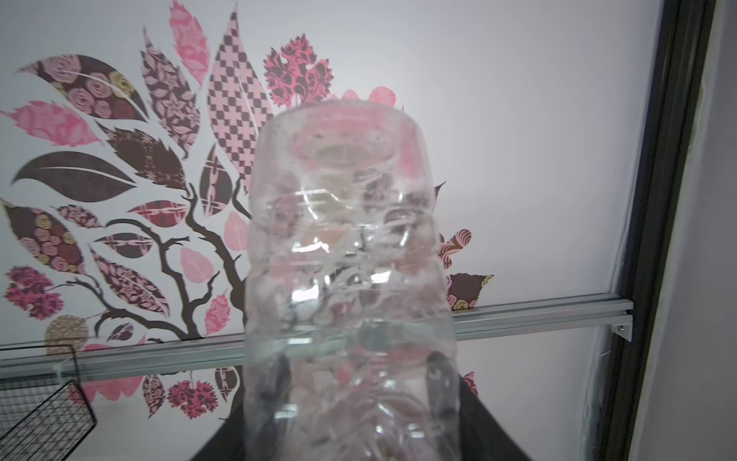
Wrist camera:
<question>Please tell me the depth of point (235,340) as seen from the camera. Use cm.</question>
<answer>Maybe 40 cm.</answer>
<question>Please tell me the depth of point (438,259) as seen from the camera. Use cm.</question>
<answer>Maybe 39 cm.</answer>
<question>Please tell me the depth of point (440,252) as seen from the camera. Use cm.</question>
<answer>Maybe 39 cm.</answer>
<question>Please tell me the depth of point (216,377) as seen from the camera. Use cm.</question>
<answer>Maybe 45 cm.</answer>
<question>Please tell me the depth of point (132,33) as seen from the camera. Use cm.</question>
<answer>Maybe 31 cm.</answer>
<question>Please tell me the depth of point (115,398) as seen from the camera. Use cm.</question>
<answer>Maybe 45 cm.</answer>
